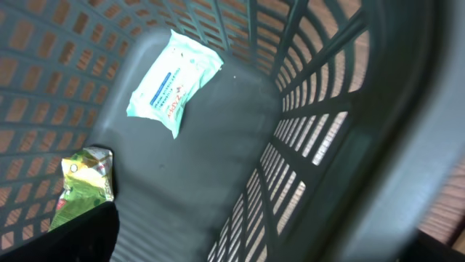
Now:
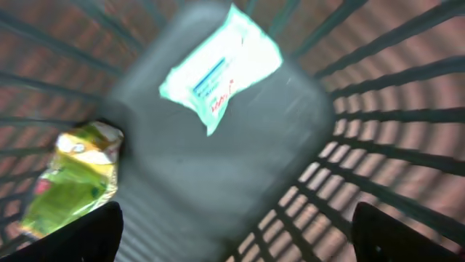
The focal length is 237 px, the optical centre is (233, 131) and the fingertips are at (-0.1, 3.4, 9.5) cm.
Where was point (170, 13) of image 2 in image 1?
[123, 50]
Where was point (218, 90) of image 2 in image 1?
[170, 99]
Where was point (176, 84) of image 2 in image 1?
[138, 103]
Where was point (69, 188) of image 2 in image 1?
[79, 202]
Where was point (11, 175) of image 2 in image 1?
[35, 199]
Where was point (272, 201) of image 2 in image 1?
[242, 186]
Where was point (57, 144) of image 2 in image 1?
[62, 169]
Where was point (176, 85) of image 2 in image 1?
[140, 104]
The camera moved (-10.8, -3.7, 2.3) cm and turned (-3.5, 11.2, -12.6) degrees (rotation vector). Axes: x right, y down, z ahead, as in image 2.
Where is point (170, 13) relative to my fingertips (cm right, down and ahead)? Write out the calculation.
In image 1: (123, 50)
Lens distortion: small
Without the rotation = (123, 50) rotated by (3.5, -11.2, 12.6) degrees = (83, -8)
Disparity in x = 83 - 170 = -87 px
Pixels from centre = 83 - 233 = -150 px
Depth = (focal length * move right - pixels from centre * move ahead) / disparity = (237 * (-10.8) - (-150) * 2.3) / (-87) = (-2559.6 - (-345)) / (-87) = -2214.6 / (-87) = 25.5 cm
Right of the camera ≈ -6.9 cm
Down from the camera ≈ -12.8 cm
From the fingertips = (right, down, depth) - fingertips = (-6.9, -12.8, 25.5) - (-0.1, 3.4, 9.5) = (-6.8, -16.2, 16.0) cm
Would the fingertips close on that exact spot? no
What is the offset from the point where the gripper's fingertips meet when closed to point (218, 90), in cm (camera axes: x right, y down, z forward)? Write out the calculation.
In image 1: (170, 99)
Lens distortion: small
Without the rotation = (170, 99) rotated by (3.5, -11.2, 12.6) degrees = (127, 62)
Disparity in x = 127 - 218 = -91 px
Pixels from centre = 127 - 233 = -106 px
Depth = (focal length * move right - pixels from centre * move ahead) / disparity = (237 * (-10.8) - (-106) * 2.3) / (-91) = (-2559.6 - (-243.8)) / (-91) = -2315.8 / (-91) = 25.4 cm
Right of the camera = (x - centre x) * depth / focal length = (218 - 233) * 25.4 / 237 = -1.6 cm
Down from the camera = (y - centre y) * depth / focal length = (90 - 131) * 25.4 / 237 = -4.4 cm
From the fingertips = (right, down, depth) - fingertips = (-1.6, -4.4, 25.4) - (-0.1, 3.4, 9.5) = (-1.5, -7.8, 15.9) cm
Would the fingertips close on that exact spot? no
